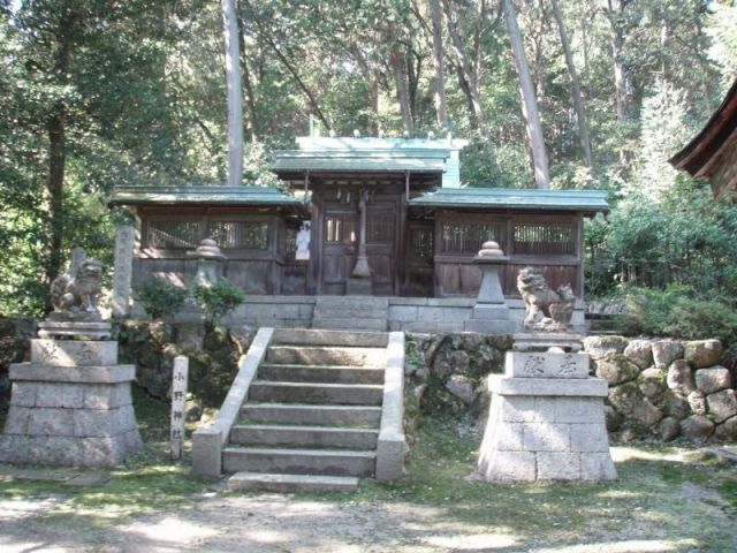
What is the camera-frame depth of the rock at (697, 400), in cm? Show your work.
Edges: (696, 389), (696, 414)
Real size across the view ≈ 36.5 cm
Size in pixels = 414 − 389 = 25 px
Focal length ≈ 690 px
Depth = focal length × real size / size in pixels = 690 × 36.5 / 25 = 1007.4 cm
